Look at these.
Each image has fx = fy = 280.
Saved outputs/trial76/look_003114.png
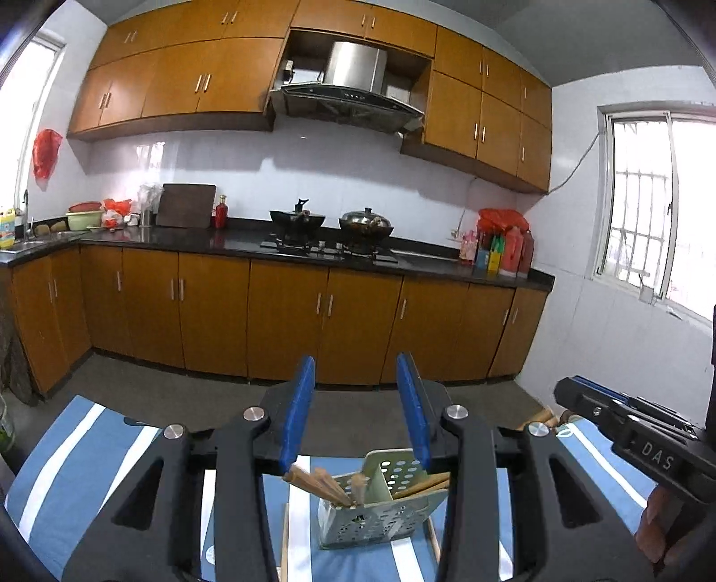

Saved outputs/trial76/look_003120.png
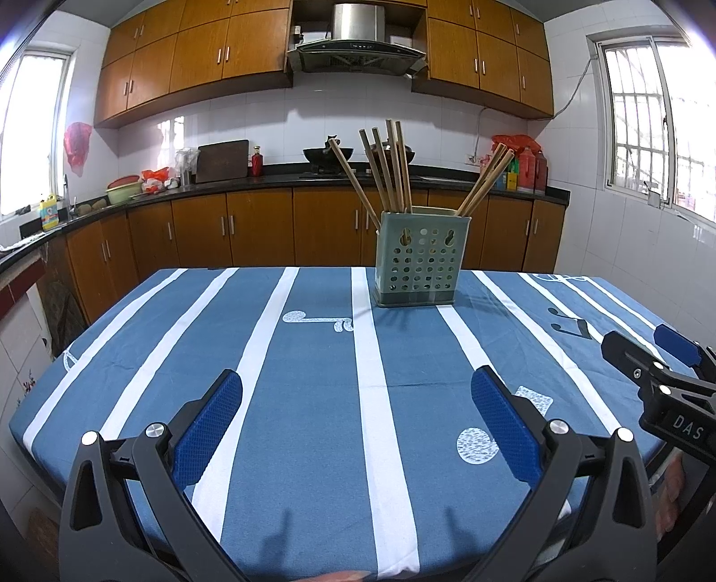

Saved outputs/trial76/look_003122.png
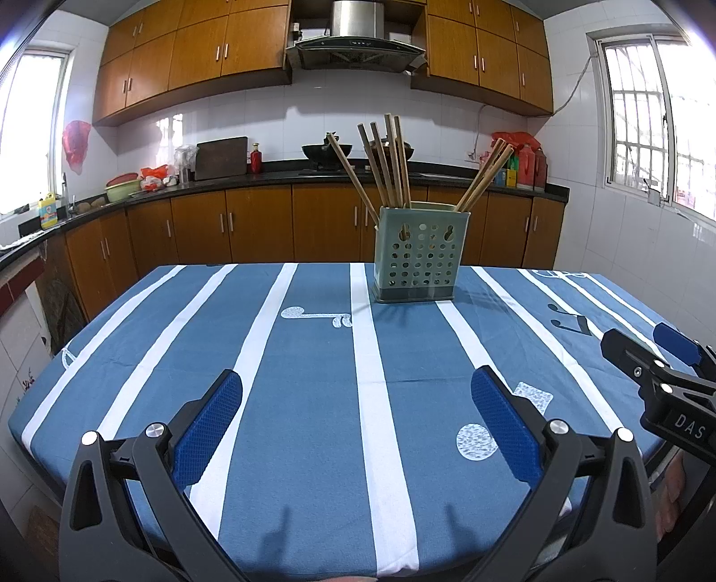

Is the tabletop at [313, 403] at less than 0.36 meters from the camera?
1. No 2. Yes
2. Yes

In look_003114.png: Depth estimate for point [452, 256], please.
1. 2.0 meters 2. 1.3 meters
1. 2.0 meters

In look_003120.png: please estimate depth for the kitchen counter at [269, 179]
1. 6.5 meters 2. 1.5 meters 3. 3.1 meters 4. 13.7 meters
2. 1.5 meters

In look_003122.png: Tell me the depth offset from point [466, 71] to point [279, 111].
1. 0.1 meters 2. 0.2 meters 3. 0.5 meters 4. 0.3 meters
4. 0.3 meters

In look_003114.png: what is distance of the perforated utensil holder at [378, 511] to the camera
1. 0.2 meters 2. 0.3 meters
1. 0.2 meters

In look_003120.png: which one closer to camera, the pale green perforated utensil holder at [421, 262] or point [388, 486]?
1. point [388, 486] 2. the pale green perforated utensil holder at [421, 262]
1. point [388, 486]

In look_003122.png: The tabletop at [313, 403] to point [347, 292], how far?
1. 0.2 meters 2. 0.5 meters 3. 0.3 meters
1. 0.2 meters

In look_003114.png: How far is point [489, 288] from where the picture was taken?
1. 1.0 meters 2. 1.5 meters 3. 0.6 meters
2. 1.5 meters

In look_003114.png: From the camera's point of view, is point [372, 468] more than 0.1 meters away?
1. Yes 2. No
1. Yes

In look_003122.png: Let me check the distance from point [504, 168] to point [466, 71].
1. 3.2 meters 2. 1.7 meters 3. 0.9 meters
3. 0.9 meters

